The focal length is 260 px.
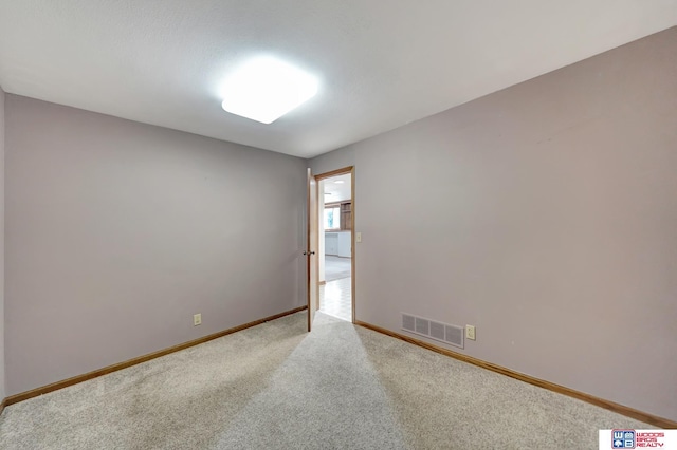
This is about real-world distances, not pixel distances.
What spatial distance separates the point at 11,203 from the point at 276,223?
2.40m

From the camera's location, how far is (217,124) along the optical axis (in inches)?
107

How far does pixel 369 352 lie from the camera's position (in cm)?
265

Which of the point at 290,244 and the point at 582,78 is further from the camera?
the point at 290,244

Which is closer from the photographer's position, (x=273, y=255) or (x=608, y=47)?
(x=608, y=47)

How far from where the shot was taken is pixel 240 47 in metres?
1.57

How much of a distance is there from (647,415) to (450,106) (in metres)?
2.59

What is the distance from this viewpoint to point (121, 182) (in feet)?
8.10

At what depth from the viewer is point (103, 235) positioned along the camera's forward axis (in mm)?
2373

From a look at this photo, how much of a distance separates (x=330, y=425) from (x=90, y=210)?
104 inches

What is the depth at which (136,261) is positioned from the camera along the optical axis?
2559mm

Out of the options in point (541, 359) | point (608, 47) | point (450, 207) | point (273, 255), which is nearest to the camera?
point (608, 47)

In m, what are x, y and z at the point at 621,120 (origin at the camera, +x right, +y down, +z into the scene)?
(1.84, -0.68, 1.69)

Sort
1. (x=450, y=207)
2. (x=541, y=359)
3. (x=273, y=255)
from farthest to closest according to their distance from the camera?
1. (x=273, y=255)
2. (x=450, y=207)
3. (x=541, y=359)

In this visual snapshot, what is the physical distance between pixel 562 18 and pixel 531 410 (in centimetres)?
240

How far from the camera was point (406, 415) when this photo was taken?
5.69ft

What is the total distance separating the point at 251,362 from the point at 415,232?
2092mm

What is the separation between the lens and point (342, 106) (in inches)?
93.0

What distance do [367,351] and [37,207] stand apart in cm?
312

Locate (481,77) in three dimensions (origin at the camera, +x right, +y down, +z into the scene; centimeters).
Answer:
(109, -112, 198)

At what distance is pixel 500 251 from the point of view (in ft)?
7.27

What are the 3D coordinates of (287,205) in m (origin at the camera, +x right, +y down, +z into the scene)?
(-0.77, -0.29, 3.89)

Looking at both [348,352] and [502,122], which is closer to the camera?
[502,122]
